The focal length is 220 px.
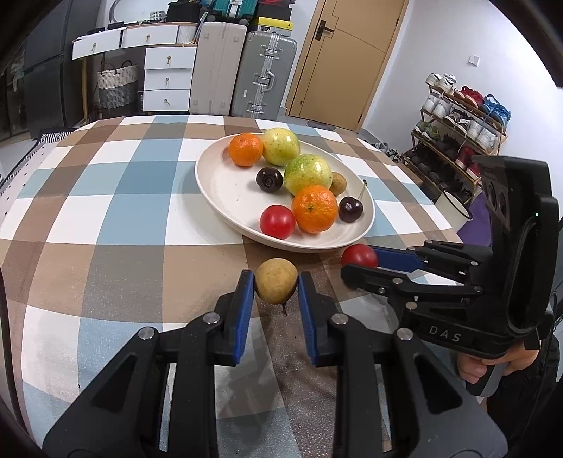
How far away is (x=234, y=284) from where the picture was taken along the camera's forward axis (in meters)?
0.149

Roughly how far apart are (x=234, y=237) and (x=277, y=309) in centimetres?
7.1

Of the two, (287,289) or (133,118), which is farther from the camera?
(133,118)

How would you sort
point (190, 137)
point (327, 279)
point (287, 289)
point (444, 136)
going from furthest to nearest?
point (444, 136) → point (190, 137) → point (327, 279) → point (287, 289)

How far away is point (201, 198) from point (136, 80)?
1.603 metres

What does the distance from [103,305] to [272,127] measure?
384 mm

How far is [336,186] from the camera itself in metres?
0.242

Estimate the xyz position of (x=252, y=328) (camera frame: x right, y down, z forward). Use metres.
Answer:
(-0.015, 0.070, 0.129)

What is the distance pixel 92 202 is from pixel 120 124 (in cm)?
21.4

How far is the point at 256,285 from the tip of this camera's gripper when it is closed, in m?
0.015

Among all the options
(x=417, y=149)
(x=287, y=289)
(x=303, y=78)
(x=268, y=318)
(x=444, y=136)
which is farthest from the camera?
(x=303, y=78)

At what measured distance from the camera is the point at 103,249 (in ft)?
0.437

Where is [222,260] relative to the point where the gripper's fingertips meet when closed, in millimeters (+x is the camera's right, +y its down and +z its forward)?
(-40, -4, 32)

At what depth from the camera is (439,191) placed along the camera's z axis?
1149mm

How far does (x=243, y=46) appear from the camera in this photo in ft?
3.416

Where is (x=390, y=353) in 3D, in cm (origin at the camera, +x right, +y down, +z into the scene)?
(4.4, 5.0, 6.2)

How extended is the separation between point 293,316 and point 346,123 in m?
2.412

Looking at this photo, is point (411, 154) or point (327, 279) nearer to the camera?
point (327, 279)

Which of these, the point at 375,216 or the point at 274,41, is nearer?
the point at 375,216

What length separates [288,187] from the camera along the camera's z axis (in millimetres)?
213

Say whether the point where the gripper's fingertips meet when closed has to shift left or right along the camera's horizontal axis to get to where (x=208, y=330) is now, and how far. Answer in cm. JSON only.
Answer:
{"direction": "left", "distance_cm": 2.5}

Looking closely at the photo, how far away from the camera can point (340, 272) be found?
0.181 m

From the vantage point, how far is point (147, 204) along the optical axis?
0.588 feet

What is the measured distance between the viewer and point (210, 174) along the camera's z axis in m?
0.217

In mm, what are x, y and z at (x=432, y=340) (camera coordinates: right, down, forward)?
(87, 67, 83)

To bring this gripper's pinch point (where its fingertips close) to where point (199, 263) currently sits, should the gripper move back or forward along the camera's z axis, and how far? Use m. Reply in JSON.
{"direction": "forward", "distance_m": 0.023}

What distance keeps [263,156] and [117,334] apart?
0.791 ft
